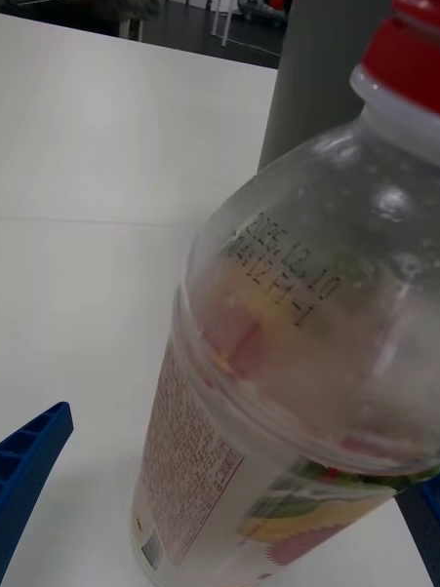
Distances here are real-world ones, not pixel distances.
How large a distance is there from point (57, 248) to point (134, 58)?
50.9cm

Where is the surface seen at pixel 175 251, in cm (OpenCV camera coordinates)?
(-3.7, -3.5, 31.4)

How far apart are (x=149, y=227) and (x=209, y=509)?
0.267 metres

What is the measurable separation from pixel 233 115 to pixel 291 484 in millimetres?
565

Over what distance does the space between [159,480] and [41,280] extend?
0.197m

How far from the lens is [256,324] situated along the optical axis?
0.207ft

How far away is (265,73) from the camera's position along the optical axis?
30.13 inches

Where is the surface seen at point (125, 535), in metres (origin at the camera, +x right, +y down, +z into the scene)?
(-0.042, 0.108, 0.167)

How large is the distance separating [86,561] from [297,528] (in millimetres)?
119

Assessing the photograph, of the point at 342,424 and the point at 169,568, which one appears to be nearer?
the point at 342,424

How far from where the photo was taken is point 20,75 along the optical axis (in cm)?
49.3

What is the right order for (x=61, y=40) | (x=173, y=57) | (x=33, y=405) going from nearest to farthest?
(x=33, y=405), (x=61, y=40), (x=173, y=57)

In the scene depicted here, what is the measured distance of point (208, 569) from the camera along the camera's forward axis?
0.117 meters

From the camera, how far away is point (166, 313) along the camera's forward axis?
266mm

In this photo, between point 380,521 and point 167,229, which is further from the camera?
point 167,229

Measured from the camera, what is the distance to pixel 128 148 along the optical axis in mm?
418

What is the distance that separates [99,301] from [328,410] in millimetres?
224

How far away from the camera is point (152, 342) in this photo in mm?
246

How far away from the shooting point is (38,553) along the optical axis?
15.7 centimetres

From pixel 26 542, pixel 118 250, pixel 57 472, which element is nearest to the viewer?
pixel 26 542

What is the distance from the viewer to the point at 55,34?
0.645 m

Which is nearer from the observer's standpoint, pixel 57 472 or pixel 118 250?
pixel 57 472

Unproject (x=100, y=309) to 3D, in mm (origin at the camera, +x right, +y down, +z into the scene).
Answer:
(-80, 11, 256)
